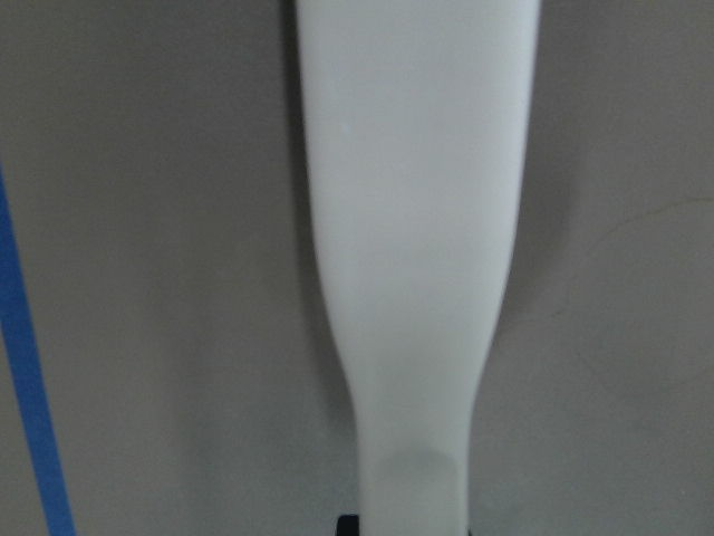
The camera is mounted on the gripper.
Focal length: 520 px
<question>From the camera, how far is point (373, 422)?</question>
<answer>16 cm from the camera.</answer>
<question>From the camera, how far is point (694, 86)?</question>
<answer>14 cm from the camera.</answer>
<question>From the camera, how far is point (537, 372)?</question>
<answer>17 cm from the camera.</answer>
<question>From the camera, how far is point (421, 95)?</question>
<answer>13 cm from the camera.</answer>
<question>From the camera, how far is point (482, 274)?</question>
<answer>15 cm from the camera.</answer>
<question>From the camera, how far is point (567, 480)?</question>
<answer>19 cm from the camera.</answer>
